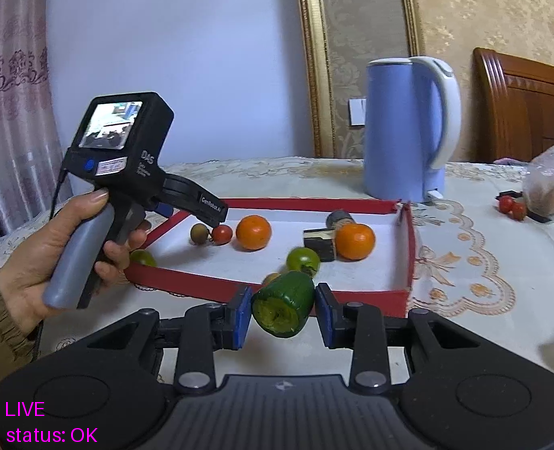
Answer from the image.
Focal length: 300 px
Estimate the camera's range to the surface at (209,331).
8.0 cm

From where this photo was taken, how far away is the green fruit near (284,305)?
12.5 cm

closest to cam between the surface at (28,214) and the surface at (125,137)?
the surface at (125,137)

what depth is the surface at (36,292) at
17.8 cm

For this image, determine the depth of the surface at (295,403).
5.0 cm

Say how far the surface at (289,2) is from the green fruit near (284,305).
111.2 cm

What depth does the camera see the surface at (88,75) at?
103.8 cm

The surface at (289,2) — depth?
86.3 cm

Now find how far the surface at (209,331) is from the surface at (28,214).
151.8 cm

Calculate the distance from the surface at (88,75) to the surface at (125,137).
127.4 cm

